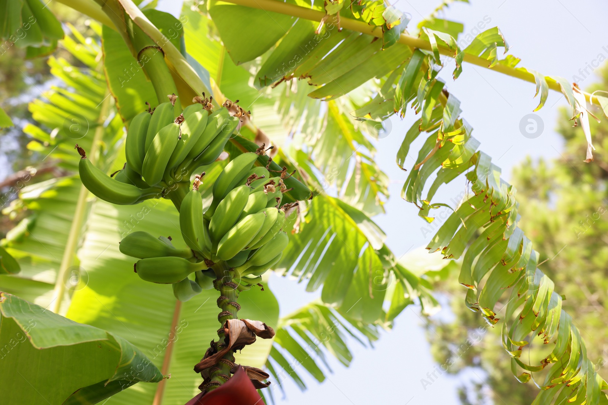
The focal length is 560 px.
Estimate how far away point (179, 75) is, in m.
1.159
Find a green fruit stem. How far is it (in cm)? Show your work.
Pixel: (224, 314)
Endpoints: (218, 385), (227, 264)
Size in the image = √((227 − 218)² + (385 − 264)²) = 121 px
Real size ≈ 19.5 cm
Distance = focal length × real size ÷ size in the image = 560 × 19.5 ÷ 121 = 90.2 cm
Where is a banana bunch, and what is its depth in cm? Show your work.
Pixel: (218, 232)
Endpoints: (144, 279), (285, 189)
Size in the image = √((285 − 144)² + (279 − 189)²) = 167 px
Real size ≈ 28.4 cm
Distance = focal length × real size ÷ size in the image = 560 × 28.4 ÷ 167 = 95.2 cm
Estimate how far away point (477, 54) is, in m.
1.251
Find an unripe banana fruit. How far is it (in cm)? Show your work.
Pixel: (112, 186)
Endpoints: (78, 172), (159, 196)
Size in the image = √((159 − 78)² + (196 − 172)²) = 84 px
Real size ≈ 14.3 cm
Distance = focal length × real size ÷ size in the image = 560 × 14.3 ÷ 84 = 95.3 cm
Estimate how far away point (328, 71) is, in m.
1.248
